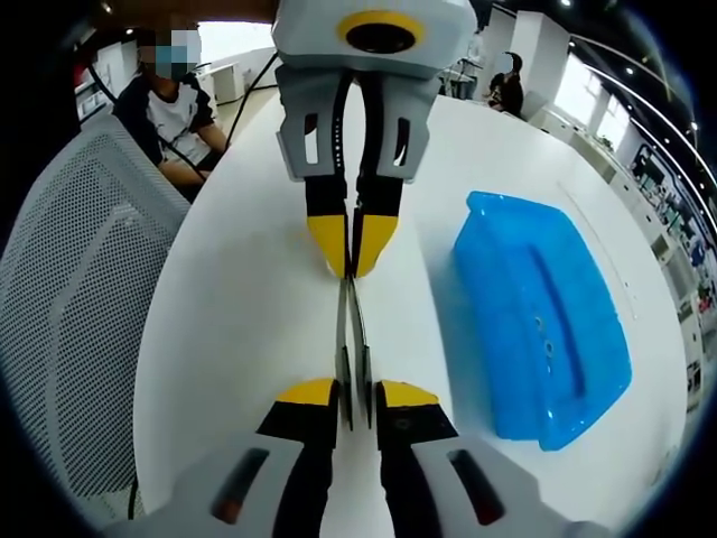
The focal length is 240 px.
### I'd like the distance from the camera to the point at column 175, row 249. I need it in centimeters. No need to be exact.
Approximately 16cm.

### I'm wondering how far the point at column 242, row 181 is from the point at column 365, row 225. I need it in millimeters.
Approximately 174mm.

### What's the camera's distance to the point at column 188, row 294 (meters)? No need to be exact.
Approximately 0.14m.

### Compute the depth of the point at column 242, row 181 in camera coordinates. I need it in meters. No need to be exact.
Approximately 0.22m.

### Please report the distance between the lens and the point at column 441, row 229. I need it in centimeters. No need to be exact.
Approximately 20cm.

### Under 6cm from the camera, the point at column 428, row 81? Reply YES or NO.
NO.

